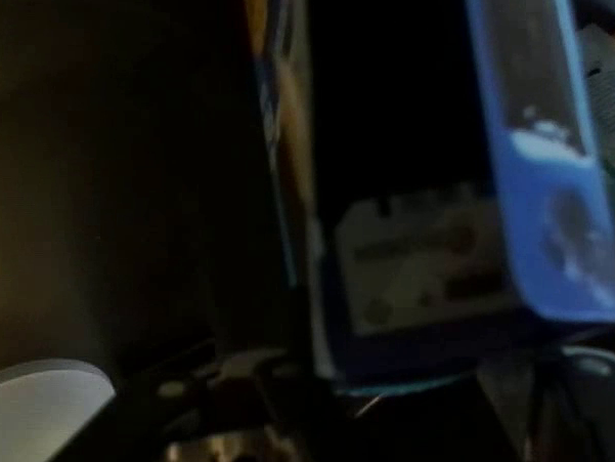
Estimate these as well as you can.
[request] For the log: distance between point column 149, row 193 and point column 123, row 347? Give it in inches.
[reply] 6.6 in
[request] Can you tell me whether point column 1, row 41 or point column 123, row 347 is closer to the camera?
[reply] point column 1, row 41
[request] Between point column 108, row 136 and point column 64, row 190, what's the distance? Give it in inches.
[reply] 1.8 in
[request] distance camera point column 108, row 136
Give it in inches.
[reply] 18.0 in
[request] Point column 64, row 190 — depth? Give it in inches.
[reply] 18.5 in
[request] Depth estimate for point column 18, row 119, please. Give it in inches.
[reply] 16.6 in
